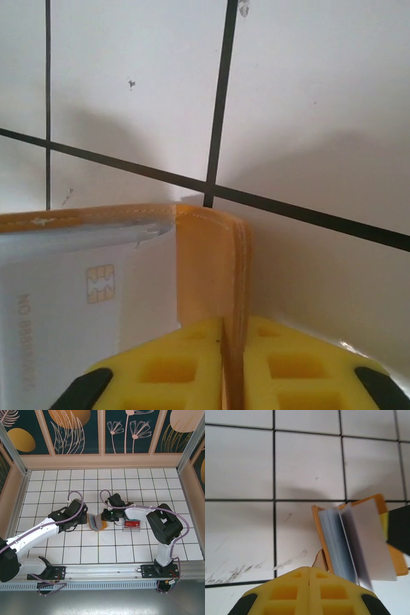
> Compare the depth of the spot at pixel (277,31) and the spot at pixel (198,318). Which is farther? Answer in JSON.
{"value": "spot at pixel (198,318)"}
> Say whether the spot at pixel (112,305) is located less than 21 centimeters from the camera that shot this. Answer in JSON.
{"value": true}
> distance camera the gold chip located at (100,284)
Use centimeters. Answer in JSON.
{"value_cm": 10.7}
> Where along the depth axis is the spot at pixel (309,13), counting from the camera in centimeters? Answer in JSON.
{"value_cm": 8.7}
